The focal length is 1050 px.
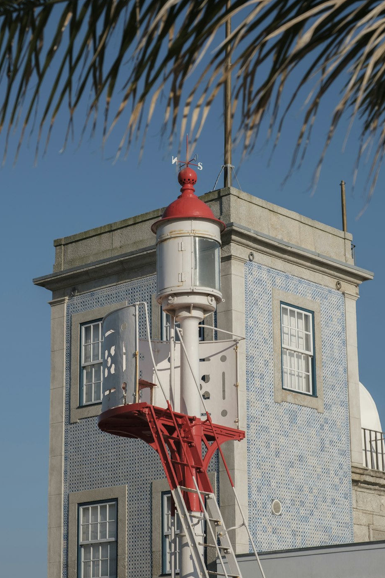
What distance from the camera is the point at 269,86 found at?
3.50m

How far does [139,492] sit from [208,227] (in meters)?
6.81

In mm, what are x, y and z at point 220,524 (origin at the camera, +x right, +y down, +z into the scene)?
(326, 2692, 12058)

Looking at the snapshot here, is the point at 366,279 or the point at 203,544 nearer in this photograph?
the point at 203,544

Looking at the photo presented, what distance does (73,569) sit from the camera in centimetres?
1866

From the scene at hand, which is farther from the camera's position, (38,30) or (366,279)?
(366,279)

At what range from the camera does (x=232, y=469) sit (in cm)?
1696

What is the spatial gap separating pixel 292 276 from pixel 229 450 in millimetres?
3846

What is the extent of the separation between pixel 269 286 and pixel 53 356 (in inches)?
176

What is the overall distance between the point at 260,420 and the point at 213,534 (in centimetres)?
608

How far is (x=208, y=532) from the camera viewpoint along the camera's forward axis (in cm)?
1662

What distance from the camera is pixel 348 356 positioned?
20.0 m

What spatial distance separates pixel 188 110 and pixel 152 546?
48.9 feet

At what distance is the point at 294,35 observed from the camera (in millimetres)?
3571

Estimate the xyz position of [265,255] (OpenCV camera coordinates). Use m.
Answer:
(1.30, -0.60, 18.77)

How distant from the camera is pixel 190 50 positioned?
351 centimetres

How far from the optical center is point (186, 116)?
136 inches

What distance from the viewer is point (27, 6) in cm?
356

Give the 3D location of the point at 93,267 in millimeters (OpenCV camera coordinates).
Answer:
(-1863, -400, 19874)

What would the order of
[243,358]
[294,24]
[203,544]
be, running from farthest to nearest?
[243,358], [203,544], [294,24]

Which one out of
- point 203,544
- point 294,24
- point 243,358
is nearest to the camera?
point 294,24

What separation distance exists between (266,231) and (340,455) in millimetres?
4283

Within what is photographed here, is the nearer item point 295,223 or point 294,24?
point 294,24
